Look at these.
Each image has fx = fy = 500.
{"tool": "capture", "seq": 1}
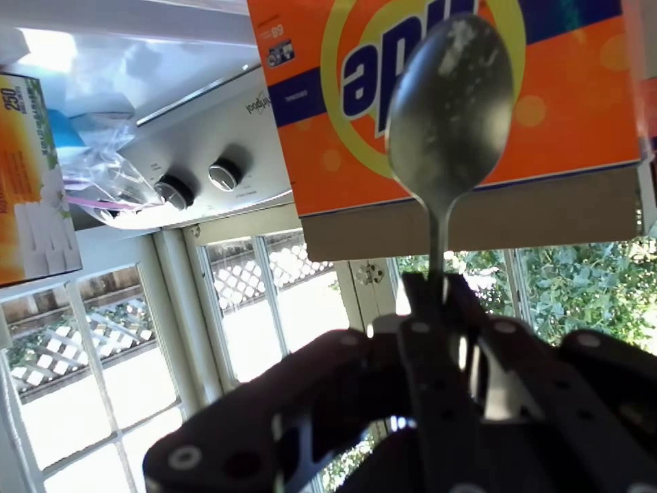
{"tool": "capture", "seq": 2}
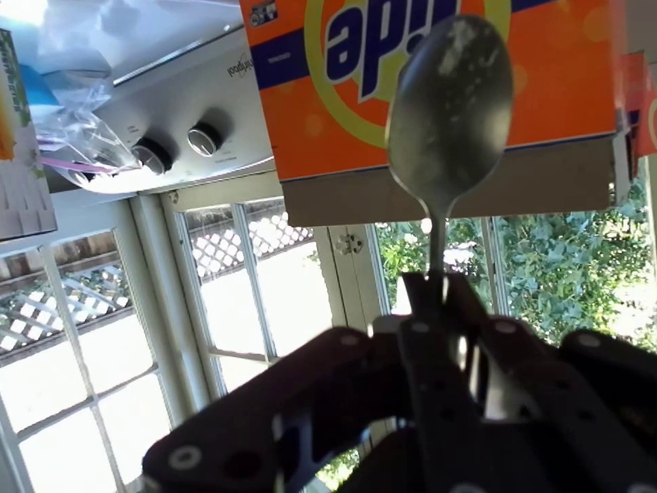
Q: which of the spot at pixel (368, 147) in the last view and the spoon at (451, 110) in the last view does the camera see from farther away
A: The spot at pixel (368, 147) in the last view.
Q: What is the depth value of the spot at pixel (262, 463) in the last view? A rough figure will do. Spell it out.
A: Three inches.
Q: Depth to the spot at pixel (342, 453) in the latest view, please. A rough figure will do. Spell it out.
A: Five inches.
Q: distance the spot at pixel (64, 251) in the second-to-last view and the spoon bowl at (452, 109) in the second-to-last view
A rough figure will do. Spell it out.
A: Seventeen inches.
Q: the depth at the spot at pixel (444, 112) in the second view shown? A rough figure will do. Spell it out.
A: Six inches.
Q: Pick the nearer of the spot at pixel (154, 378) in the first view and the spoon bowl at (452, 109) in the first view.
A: The spoon bowl at (452, 109) in the first view.
